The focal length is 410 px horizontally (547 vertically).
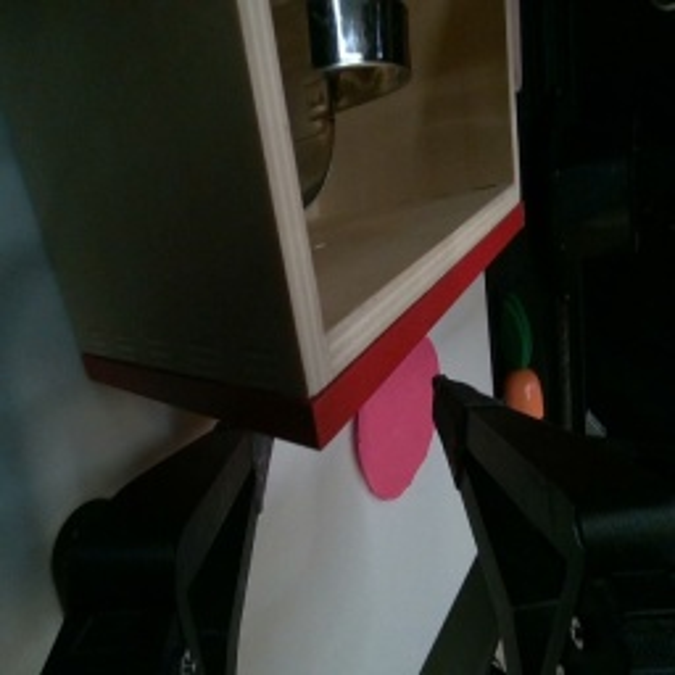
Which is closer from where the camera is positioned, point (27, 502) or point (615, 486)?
point (615, 486)

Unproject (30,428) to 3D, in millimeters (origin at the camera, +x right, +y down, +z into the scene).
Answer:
(-80, 16, 105)

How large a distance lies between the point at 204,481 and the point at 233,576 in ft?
0.097

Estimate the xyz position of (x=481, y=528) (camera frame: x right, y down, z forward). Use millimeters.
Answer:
(39, 39, 114)

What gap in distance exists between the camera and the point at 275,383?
0.071 m

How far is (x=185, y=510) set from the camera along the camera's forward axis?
79mm

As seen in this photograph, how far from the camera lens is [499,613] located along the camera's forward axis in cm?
10.6

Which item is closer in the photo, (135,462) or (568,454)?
(568,454)

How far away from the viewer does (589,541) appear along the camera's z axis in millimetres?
71

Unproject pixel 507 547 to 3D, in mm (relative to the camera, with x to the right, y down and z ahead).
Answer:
(45, 41, 109)

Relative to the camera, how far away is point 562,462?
0.278 ft

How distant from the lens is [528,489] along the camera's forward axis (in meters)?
0.088

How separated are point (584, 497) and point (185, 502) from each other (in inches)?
2.96

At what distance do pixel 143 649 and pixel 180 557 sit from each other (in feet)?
0.039

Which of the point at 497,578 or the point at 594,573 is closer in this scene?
the point at 594,573

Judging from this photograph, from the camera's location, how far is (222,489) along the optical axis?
9.6 cm

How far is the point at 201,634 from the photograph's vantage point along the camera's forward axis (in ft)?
0.323

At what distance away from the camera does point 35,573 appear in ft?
0.348

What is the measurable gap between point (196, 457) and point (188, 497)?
1.6 centimetres

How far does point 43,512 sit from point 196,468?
0.160 ft

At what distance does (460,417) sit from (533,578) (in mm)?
37
